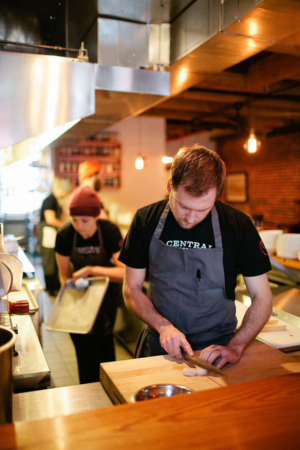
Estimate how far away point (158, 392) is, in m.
1.186
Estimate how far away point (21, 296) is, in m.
2.275
